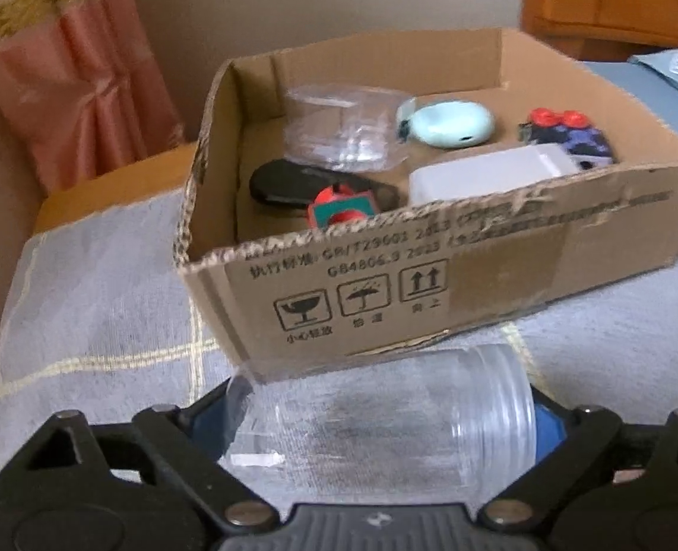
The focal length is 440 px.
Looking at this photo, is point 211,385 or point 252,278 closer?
point 252,278

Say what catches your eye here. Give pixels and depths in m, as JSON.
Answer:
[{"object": "grey checked bed cover", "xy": [87, 325], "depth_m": 0.226}, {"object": "mint case", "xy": [446, 123], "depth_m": 0.278}]

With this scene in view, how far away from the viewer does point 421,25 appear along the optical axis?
77.8 cm

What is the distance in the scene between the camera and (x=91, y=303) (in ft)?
0.784

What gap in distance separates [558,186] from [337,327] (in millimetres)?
102

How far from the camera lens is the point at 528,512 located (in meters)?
0.056

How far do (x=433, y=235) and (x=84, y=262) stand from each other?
0.783ft

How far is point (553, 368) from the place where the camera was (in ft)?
0.596

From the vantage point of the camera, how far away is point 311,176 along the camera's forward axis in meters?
0.247

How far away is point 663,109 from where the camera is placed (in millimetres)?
537

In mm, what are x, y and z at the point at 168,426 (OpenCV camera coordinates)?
(-38, 32, 88)

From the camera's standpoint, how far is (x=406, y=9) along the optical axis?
2.466ft

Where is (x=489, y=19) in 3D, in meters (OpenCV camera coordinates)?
(0.304, -0.540, 0.778)

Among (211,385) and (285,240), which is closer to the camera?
(285,240)

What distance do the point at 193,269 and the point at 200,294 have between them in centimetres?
1.1

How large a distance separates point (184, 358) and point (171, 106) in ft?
1.881

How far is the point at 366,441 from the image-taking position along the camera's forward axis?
0.120m

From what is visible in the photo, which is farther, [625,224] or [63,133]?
[63,133]
